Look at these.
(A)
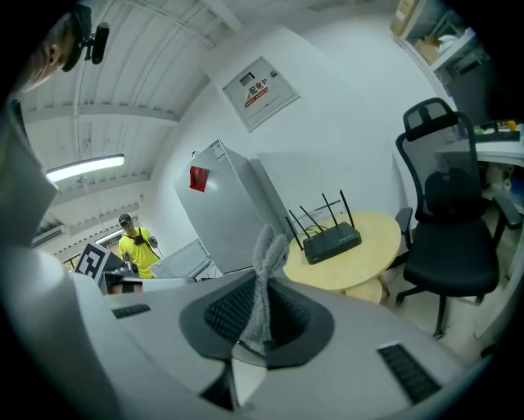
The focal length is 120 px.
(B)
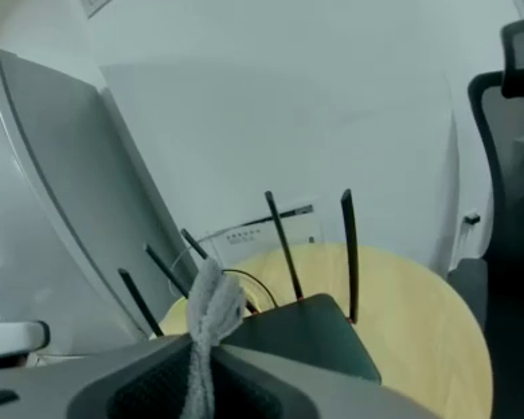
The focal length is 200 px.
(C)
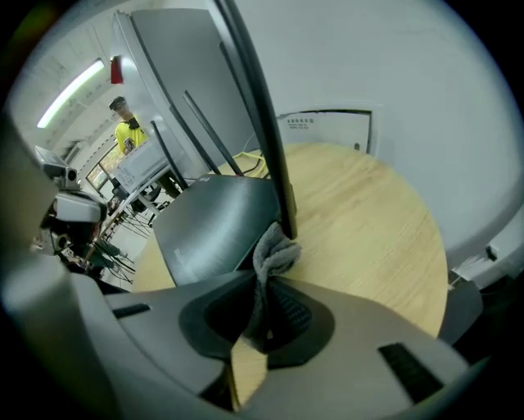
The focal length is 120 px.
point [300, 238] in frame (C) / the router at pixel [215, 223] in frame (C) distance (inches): 4
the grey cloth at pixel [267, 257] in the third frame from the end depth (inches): 4
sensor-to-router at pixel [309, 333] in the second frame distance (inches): 10
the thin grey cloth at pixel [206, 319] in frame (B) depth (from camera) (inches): 4
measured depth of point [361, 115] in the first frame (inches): 23
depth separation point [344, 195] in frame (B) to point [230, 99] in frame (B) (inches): 10
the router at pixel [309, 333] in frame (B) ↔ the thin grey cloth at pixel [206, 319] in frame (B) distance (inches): 9
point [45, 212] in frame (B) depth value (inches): 9
